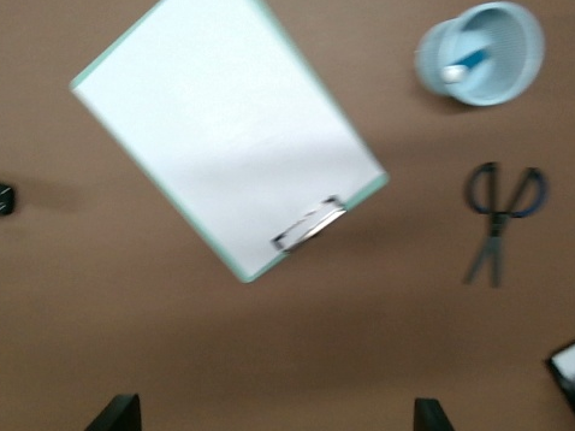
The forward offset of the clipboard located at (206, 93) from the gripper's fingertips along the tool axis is 38.7 cm.
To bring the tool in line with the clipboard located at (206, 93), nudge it left.
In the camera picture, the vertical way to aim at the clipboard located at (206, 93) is up.
